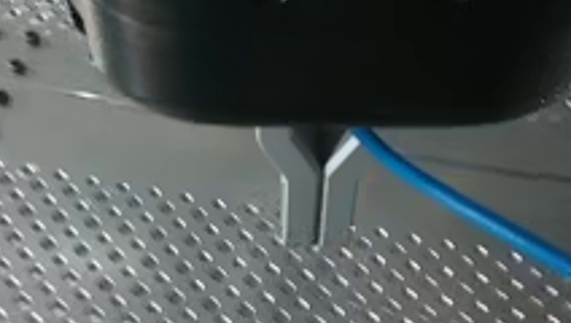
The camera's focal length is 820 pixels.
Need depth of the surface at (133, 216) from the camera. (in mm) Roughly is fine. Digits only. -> 482
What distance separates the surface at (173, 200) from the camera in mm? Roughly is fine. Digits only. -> 494
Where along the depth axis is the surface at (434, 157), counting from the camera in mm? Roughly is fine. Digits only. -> 538
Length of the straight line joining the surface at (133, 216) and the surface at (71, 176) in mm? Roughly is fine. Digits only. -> 50
